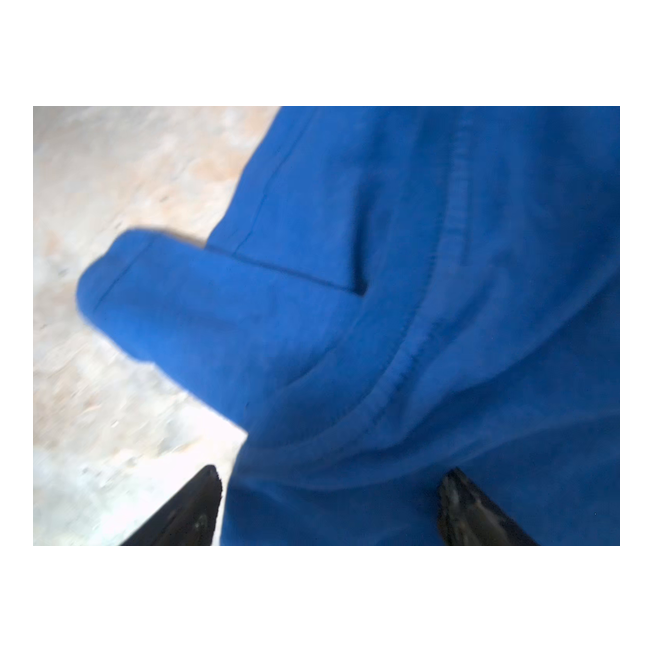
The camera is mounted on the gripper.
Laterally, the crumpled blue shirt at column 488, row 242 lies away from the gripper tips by 6.1cm right.
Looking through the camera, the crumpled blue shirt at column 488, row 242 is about 9.3cm away.
